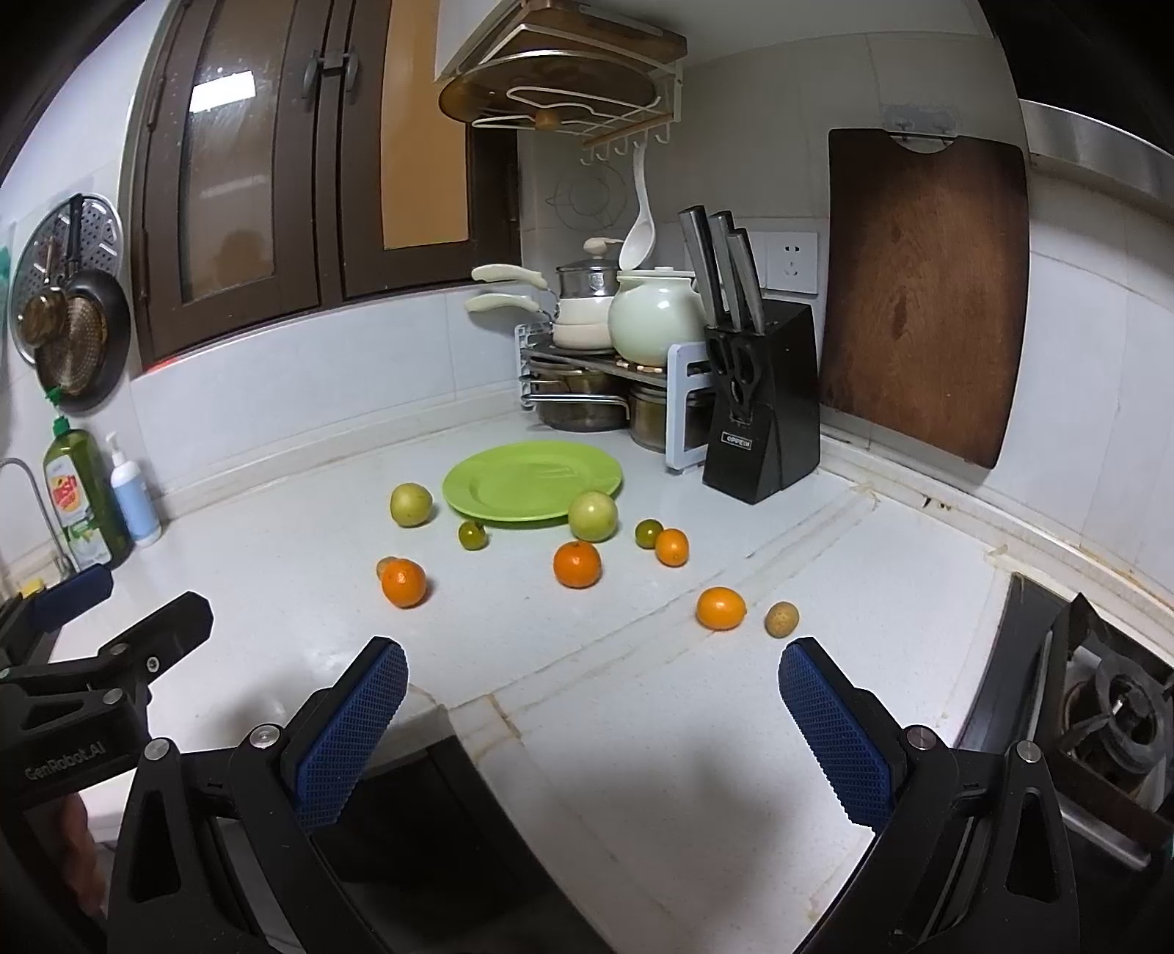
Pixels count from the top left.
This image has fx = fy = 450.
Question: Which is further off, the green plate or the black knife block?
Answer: the green plate

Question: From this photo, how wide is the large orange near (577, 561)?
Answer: approx. 4.1 centimetres

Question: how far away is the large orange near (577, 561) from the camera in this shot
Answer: approx. 37.3 centimetres

